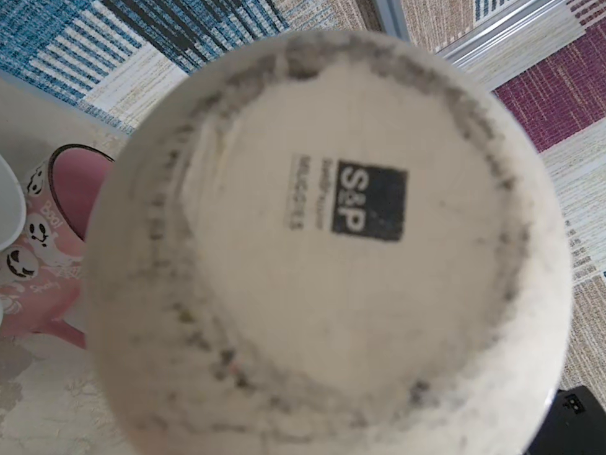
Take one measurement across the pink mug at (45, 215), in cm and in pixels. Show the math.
True size ~ 12.8 cm
Edge pixels: (27, 334), (55, 150)
Size in pixels = sqrt((55 - 27)**2 + (334 - 150)**2) = 186 px
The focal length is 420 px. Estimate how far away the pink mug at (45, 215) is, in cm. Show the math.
Depth = focal length * true size / size in pixels = 420 * 12.8 / 186 = 28.9 cm
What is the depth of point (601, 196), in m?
0.649
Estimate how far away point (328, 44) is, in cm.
6.3
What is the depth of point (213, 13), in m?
0.497
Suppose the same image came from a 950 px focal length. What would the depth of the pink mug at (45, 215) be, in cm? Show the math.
Depth = focal length * true size / size in pixels = 950 * 12.8 / 186 = 65.4 cm
